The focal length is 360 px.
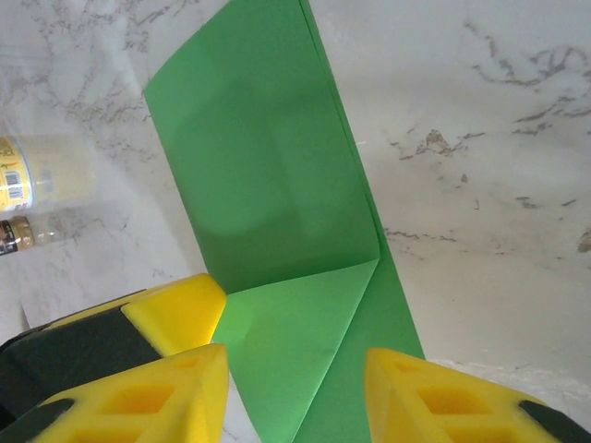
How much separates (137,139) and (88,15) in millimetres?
76

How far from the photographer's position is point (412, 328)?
114 mm

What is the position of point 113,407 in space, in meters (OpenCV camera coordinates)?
(-0.033, 0.033, 0.066)

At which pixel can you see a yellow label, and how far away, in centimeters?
(12, 182), 34.1 centimeters

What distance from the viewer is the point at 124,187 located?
0.730 ft

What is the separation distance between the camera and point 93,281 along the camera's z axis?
0.30m

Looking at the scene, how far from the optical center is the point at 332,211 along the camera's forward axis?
12.3 centimetres

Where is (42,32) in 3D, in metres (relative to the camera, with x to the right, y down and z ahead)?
(-0.174, -0.132, 0.247)

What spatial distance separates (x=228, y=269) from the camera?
171 mm

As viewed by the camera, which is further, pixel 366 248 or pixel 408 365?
pixel 366 248

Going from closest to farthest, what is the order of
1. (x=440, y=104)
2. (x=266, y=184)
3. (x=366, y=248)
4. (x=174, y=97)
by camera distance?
(x=440, y=104), (x=366, y=248), (x=266, y=184), (x=174, y=97)

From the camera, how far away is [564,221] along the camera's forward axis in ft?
0.27

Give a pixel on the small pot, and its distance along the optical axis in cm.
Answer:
(36, 176), 33.8 cm

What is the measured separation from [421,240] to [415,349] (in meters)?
0.04

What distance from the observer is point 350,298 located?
0.13 m

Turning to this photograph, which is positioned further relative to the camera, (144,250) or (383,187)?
(144,250)

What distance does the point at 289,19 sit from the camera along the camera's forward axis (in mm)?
116

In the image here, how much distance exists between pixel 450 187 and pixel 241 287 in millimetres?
105

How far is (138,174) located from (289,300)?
0.397 feet
